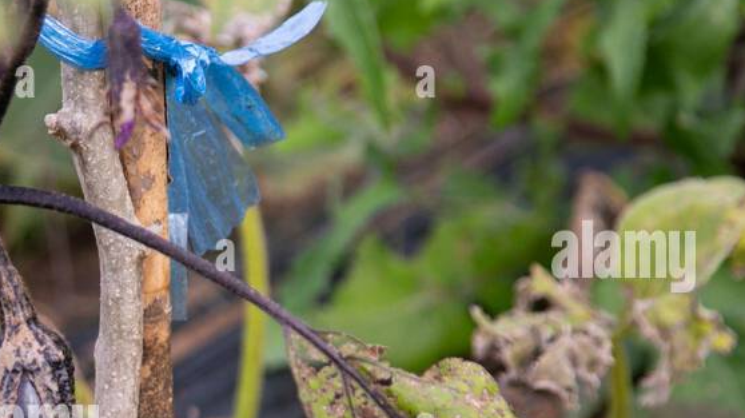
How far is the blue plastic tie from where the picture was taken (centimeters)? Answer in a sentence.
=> The image puts the blue plastic tie at a depth of 81.4 cm.
